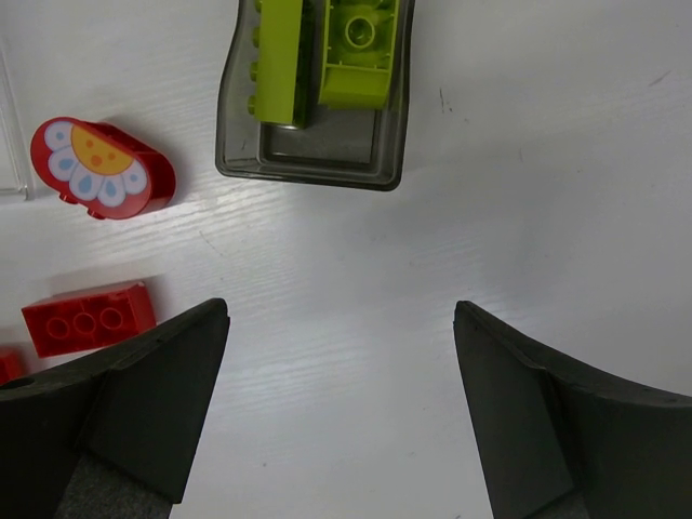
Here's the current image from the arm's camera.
Input: Give the along-axis distance from the fingertip plane to the green curved brick at (x=359, y=26). Use cm. No need to be exact. Reply in plain English.
Output: Approx. 12 cm.
